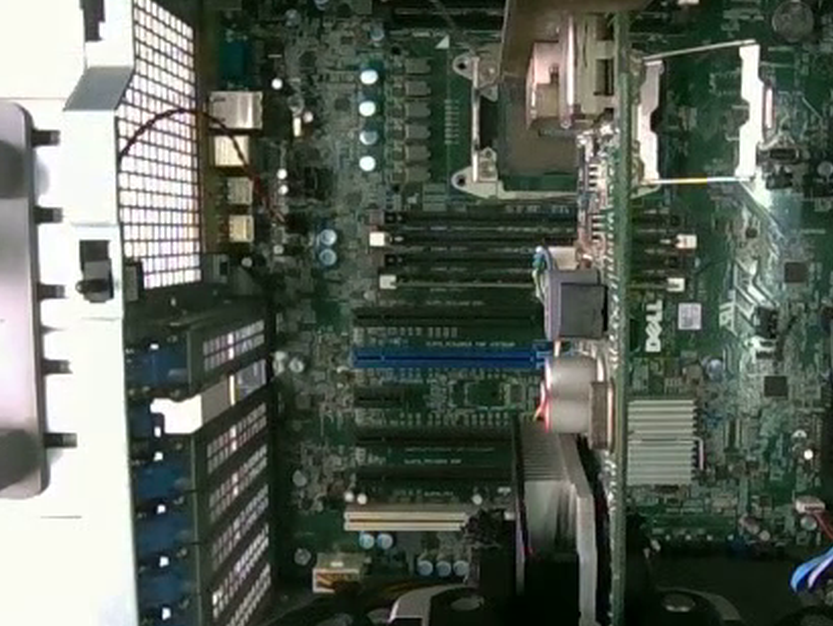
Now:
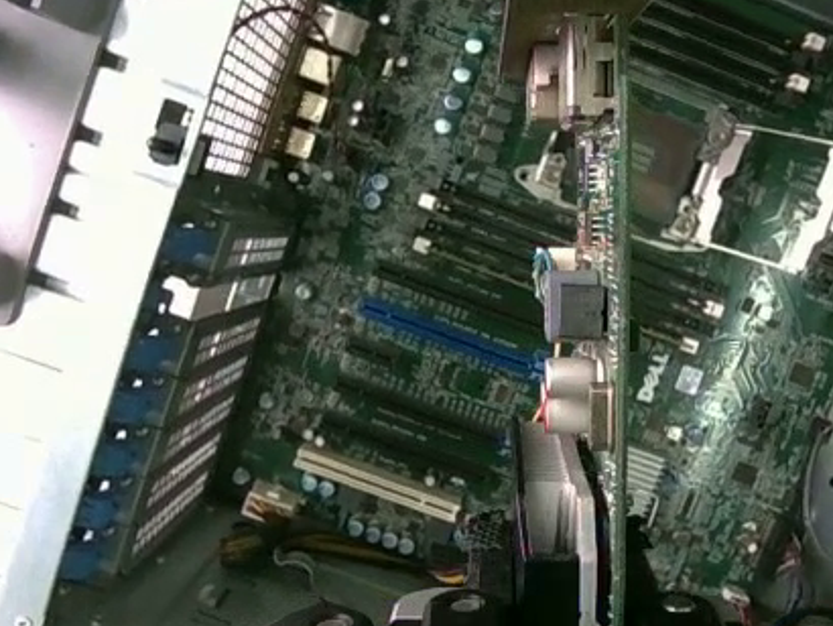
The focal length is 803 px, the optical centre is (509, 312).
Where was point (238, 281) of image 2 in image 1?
[231, 376]
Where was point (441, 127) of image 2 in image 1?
[367, 163]
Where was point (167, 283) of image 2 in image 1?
[154, 407]
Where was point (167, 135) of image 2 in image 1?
[94, 273]
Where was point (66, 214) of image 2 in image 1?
[57, 371]
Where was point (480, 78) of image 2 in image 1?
[387, 104]
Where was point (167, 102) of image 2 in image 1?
[83, 243]
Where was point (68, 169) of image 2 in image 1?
[43, 330]
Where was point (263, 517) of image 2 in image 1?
[333, 588]
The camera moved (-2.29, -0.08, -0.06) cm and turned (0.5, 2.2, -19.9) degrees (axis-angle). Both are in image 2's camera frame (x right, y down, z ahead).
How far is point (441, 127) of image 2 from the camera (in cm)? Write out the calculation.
Same point in image 1: (367, 163)
Lens distortion: small
Without the rotation = (367, 163) rotated by (-0.5, -2.2, 19.9) degrees = (394, 124)
Shift in x = 394 - 441 = -47 px
Pixels from centre = 394 - 509 = -115 px
Depth = (focal length * move right - pixels from centre * move ahead) / shift = (803 * (-2.29) - (-115) * (-0.06)) / (-47) = (-1838.87 - 6.9) / (-47) = -1845.77 / (-47) = 39.3 cm
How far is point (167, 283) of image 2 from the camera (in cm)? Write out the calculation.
Same point in image 1: (154, 407)
Lens distortion: small
Without the rotation = (154, 407) rotated by (-0.5, -2.2, 19.9) degrees = (104, 281)
Shift in x = 104 - 167 = -63 px
Pixels from centre = 104 - 509 = -405 px
Depth = (focal length * move right - pixels from centre * move ahead) / shift = (803 * (-2.29) - (-405) * (-0.06)) / (-63) = (-1838.87 - 24.3) / (-63) = -1863.17 / (-63) = 29.6 cm
